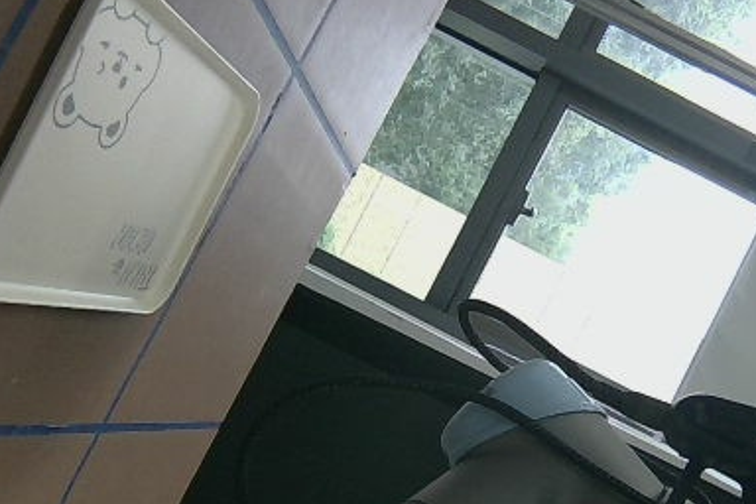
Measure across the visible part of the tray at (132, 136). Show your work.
Real span ~ 22.3 cm
Edges: (49, 304), (188, 26)
Span in pixels = sqrt((188 - 49)**2 + (304 - 26)**2) = 311 px
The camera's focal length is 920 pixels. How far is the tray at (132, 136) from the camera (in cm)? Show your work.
Distance from the camera = focal length * real span / span in pixels = 920 * 22.3 / 311 = 66.0 cm
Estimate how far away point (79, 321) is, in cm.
72.8
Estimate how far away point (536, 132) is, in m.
2.744
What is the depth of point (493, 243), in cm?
275.2
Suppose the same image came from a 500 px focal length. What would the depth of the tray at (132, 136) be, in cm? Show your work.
Distance from the camera = focal length * real span / span in pixels = 500 * 22.3 / 311 = 35.9 cm
